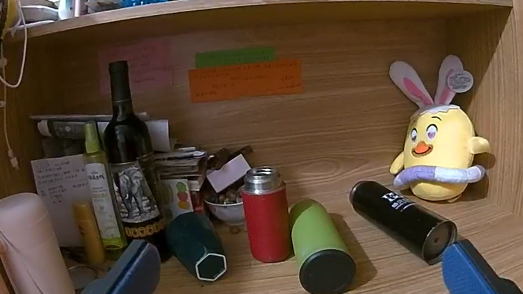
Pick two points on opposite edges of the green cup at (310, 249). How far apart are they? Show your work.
True span ≈ 6.2 cm
Opposite edges: (293, 254), (343, 241)
Span in pixels = √((343 - 293)² + (254 - 241)²) = 52 px
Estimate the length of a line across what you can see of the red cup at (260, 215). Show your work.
True span ≈ 6.1 cm
Opposite edges: (244, 217), (288, 212)
Span in pixels = √((288 - 244)² + (217 - 212)²) = 44 px
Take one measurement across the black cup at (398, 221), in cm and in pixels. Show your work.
True span ≈ 6.1 cm
Opposite edges: (388, 236), (413, 202)
Span in pixels = √((413 - 388)² + (236 - 202)²) = 42 px
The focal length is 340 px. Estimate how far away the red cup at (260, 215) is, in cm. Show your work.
Depth = focal length · true span / span in pixels = 340 · 6.1 / 44 = 47.1 cm
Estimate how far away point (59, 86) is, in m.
0.511
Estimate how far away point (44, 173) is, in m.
0.412
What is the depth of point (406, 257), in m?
0.445
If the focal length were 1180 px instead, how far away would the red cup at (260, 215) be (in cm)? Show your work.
Depth = focal length · true span / span in pixels = 1180 · 6.1 / 44 = 163.6 cm
